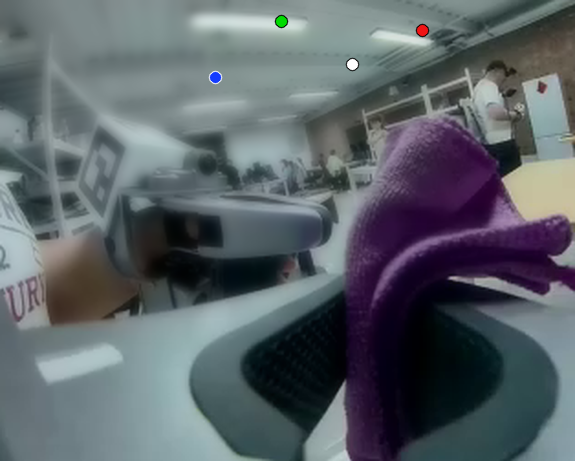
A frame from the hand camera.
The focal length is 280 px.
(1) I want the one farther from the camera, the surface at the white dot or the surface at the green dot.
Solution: the surface at the white dot
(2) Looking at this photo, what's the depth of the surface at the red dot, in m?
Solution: about 3.46 m
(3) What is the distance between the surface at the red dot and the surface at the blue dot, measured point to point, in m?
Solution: about 3.81 m
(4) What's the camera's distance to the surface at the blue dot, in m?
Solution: about 4.56 m
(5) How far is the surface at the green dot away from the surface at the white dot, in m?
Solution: about 2.50 m
